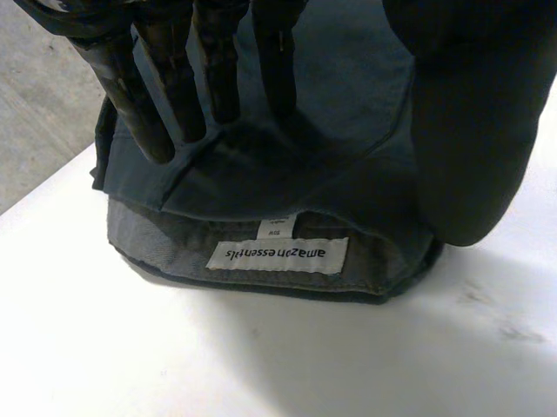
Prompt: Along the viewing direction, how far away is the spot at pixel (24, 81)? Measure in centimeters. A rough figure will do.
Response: The camera is 54 cm from the spot at pixel (24, 81).

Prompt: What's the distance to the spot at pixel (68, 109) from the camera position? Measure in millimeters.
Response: That's 589 mm.

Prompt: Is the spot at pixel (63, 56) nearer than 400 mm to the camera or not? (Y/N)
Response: N

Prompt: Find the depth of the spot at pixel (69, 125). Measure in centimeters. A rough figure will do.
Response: I'd estimate 59 cm.

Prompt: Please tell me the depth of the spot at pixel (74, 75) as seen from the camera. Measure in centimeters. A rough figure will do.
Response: Somewhere near 59 cm.

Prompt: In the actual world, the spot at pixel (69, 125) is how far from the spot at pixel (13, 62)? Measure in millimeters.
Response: About 115 mm apart.

